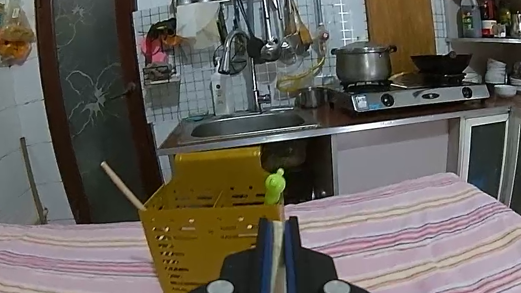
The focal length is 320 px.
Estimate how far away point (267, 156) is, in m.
1.199
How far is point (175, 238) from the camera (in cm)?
32.3
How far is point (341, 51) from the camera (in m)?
1.314
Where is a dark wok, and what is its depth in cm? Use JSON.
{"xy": [451, 63], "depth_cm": 130.2}
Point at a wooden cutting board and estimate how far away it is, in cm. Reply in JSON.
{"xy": [398, 3], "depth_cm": 159.2}
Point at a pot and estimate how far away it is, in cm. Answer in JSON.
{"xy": [363, 61], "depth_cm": 126.0}
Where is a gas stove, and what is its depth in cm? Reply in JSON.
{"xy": [410, 89], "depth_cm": 123.0}
